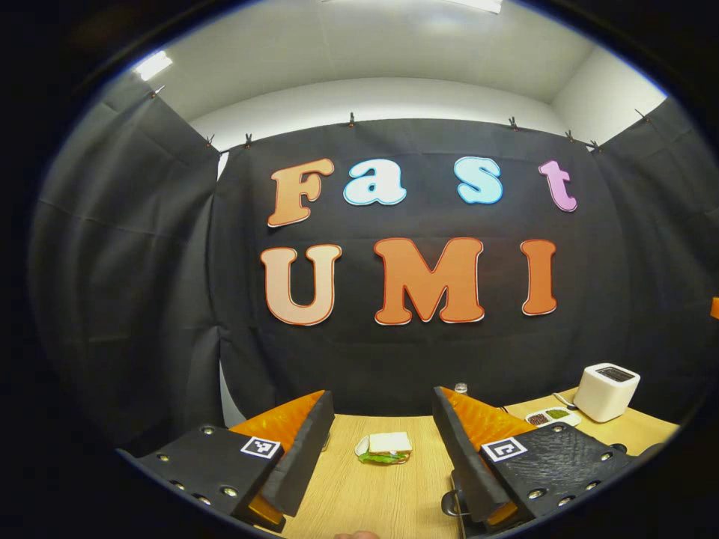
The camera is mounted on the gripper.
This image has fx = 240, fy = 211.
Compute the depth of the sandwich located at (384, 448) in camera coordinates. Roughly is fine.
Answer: 407 millimeters
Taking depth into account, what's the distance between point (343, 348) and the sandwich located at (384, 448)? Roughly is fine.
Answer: 407 millimeters
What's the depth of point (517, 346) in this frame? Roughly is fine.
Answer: 606 millimeters
